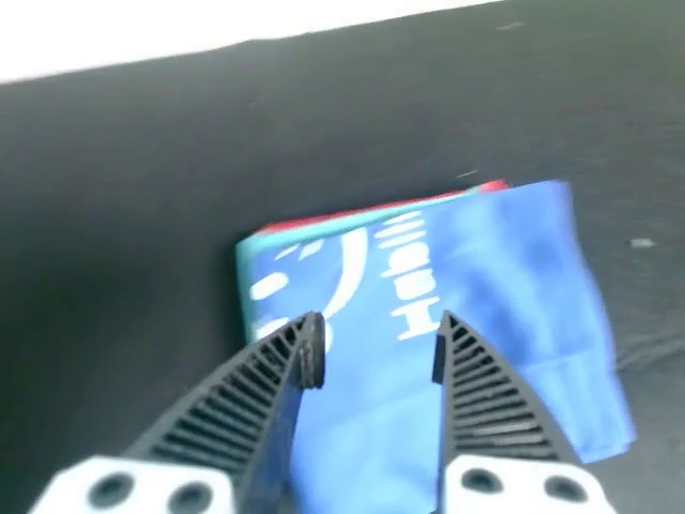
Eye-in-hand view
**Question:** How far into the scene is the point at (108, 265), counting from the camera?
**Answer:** about 33.5 centimeters

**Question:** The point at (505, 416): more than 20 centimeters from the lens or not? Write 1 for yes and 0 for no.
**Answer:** 0

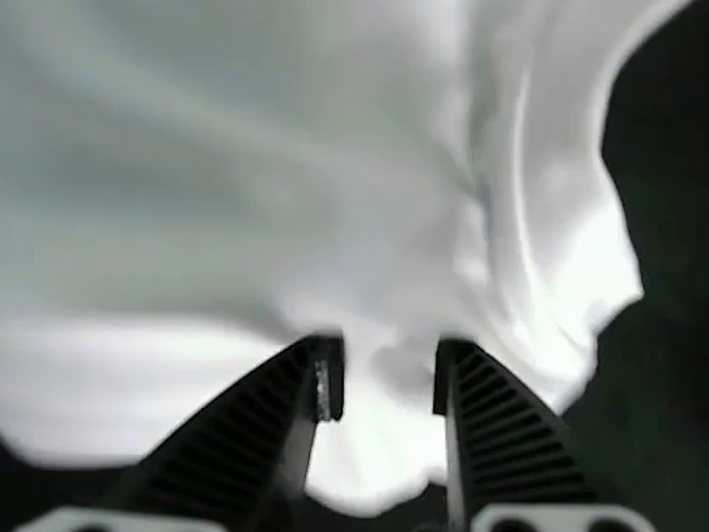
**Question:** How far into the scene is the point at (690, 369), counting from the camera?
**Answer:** about 14.8 centimeters

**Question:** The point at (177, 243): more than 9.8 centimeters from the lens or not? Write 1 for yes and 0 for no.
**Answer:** 1

